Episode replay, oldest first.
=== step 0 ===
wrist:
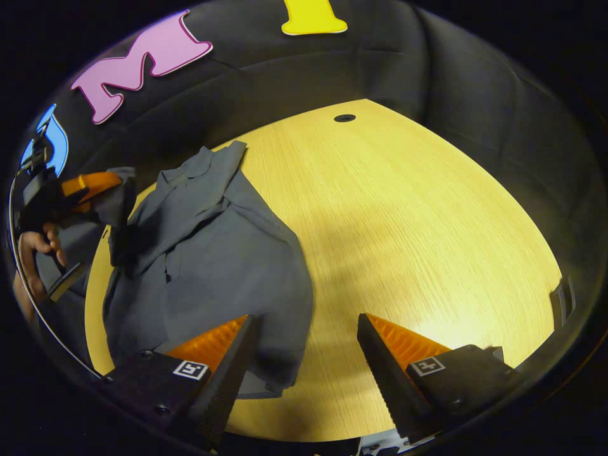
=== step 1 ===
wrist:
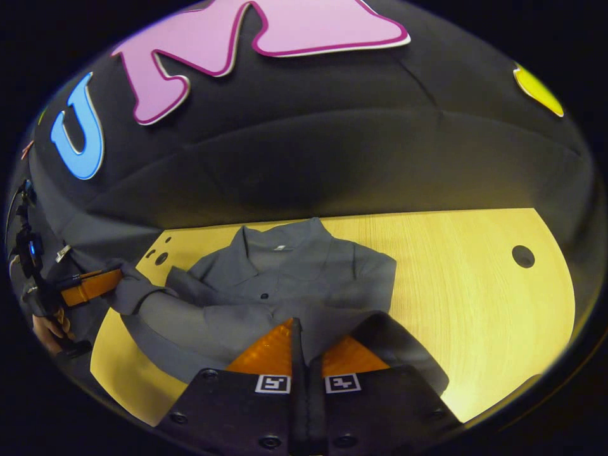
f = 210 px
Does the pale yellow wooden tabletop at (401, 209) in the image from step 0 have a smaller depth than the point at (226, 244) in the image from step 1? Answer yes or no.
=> yes
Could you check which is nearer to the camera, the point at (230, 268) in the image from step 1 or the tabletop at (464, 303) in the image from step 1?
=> the tabletop at (464, 303) in the image from step 1
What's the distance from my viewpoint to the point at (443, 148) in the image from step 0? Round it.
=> ~11 in
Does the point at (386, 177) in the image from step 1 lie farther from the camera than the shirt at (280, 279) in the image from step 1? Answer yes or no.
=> no
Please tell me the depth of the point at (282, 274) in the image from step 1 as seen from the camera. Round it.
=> ~13 in
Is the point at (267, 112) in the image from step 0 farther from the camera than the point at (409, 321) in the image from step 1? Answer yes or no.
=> yes
